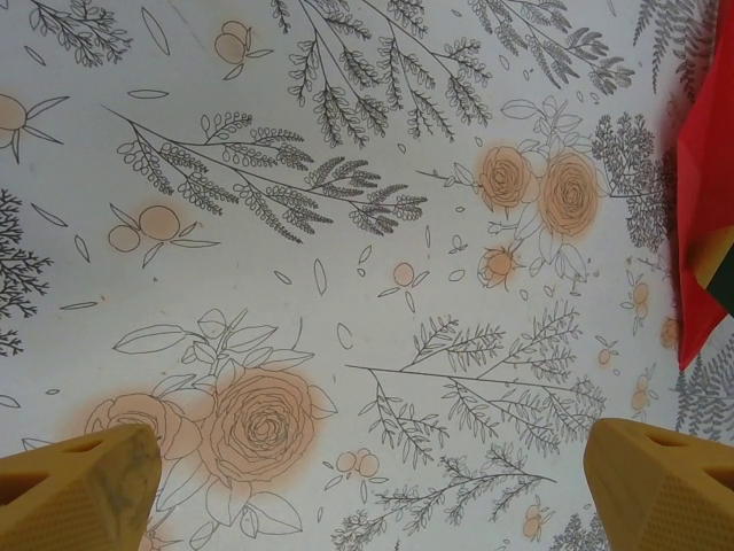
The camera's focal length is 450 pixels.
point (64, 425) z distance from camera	133 mm.
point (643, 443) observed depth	77 mm.
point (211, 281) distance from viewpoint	148 mm.
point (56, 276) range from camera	129 mm.
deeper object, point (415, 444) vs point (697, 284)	Point (697, 284).
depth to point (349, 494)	177 mm.
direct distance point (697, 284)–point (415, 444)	192 mm.
